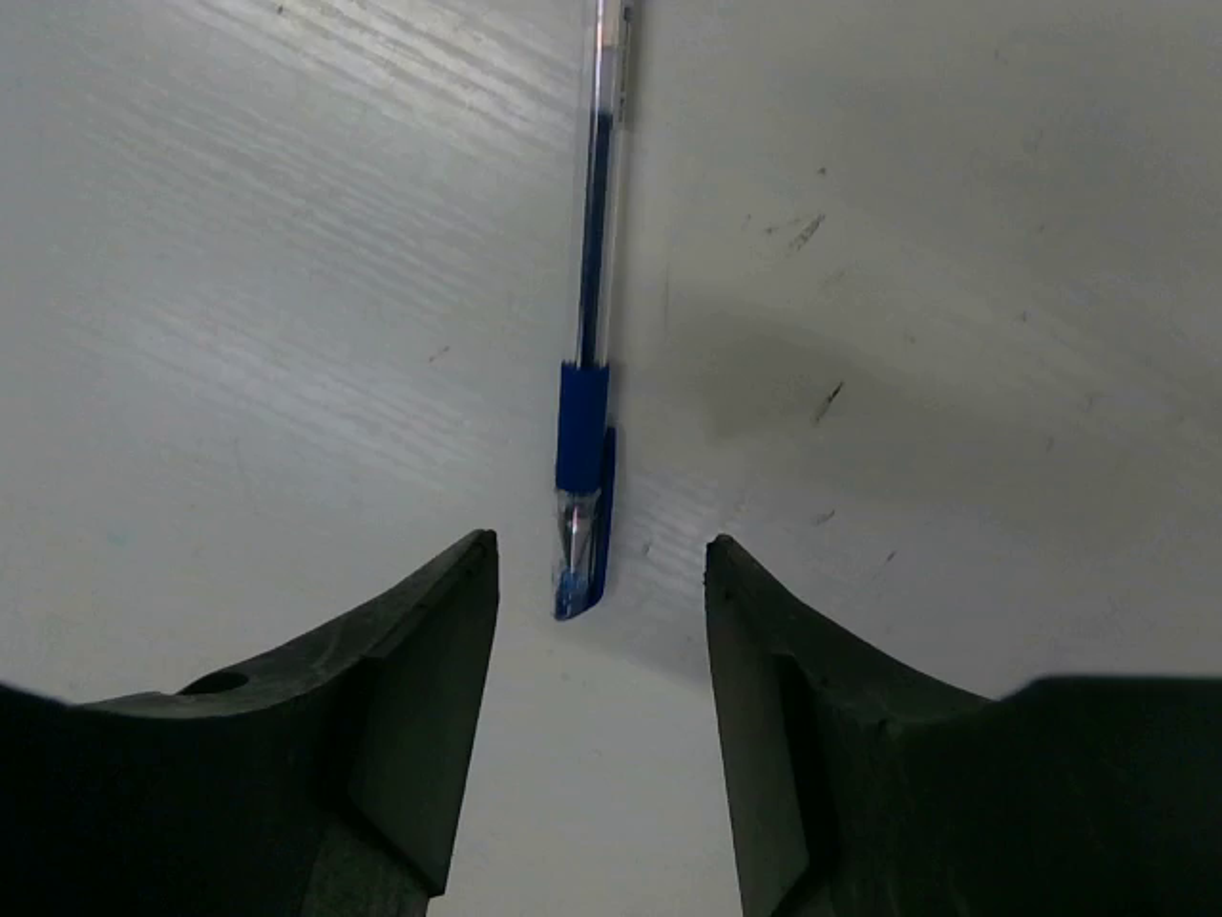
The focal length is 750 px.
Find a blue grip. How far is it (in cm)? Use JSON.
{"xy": [583, 386], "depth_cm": 16.2}
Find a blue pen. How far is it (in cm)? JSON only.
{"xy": [587, 438], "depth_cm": 16.6}
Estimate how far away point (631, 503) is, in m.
0.179
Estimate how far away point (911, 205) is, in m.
0.147
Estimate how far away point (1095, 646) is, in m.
0.184
